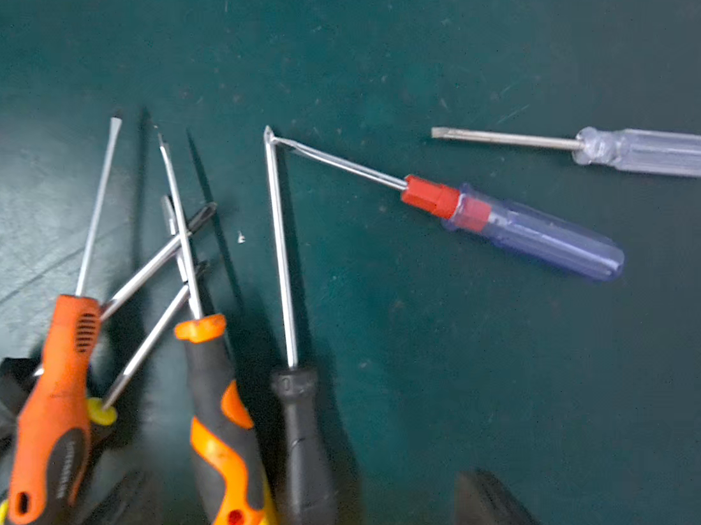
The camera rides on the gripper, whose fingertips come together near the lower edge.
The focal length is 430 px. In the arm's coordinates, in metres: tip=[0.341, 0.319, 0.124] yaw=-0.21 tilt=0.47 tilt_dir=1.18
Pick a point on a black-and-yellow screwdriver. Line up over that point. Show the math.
Black-and-yellow screwdriver: at (305, 494)
Spot straight below the gripper: (280, 381)
Offset right in the image ≈ 0.011 m
Offset up in the image ≈ -0.044 m
Image right, in the arm's axes = (cos(yaw), sin(yaw)) = (cos(-0.21), sin(-0.21)) = (0.978, -0.208)
Image up, in the arm's axes = (-sin(yaw), cos(yaw)) = (0.208, 0.978)
Move = offset right · image right + offset up · image up = 0.011 · (0.978, -0.208) + (-0.044) · (0.208, 0.978) = (0.002, -0.045) m
New position = tip + move = (0.341, 0.319) + (0.002, -0.045) = (0.343, 0.274) m
Length of the move = √(0.002² + (-0.045)²) = 0.045 m
Lined up already (within 0.02 m)? 0.045 ≥ 0.02, so no
